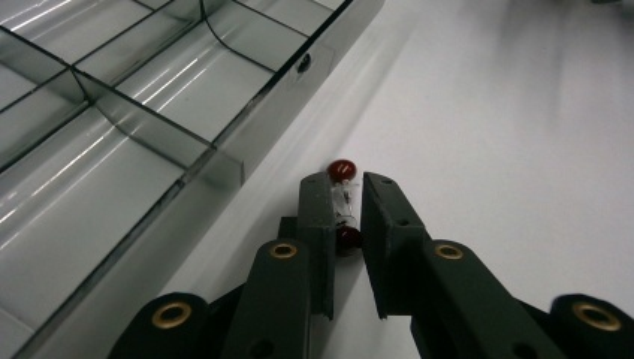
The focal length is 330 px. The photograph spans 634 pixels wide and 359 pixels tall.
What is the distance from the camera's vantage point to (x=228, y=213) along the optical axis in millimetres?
111

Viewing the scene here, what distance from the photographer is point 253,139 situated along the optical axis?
9.3 cm

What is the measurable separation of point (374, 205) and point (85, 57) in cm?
13.1

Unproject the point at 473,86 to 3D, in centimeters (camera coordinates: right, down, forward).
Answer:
(8.0, -4.8, 16.5)

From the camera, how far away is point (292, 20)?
0.539 feet

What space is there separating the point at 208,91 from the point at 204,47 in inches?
1.05

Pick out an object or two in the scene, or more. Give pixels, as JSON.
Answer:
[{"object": "clear plastic compartment box", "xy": [135, 112]}]

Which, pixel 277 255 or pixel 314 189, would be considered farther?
pixel 314 189

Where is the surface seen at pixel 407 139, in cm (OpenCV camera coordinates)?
(3.9, -1.7, 14.1)

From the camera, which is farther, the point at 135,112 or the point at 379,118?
the point at 379,118

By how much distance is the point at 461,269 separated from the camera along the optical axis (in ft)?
0.199

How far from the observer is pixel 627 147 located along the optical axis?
0.535 feet

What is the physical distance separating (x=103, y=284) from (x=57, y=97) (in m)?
0.099

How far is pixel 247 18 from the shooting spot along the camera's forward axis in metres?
0.159

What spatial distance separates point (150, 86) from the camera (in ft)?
0.425

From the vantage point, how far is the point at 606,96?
18.1 centimetres

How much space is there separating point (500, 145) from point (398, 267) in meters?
0.108

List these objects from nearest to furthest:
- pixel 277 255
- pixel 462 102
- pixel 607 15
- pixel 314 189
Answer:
pixel 277 255, pixel 314 189, pixel 462 102, pixel 607 15
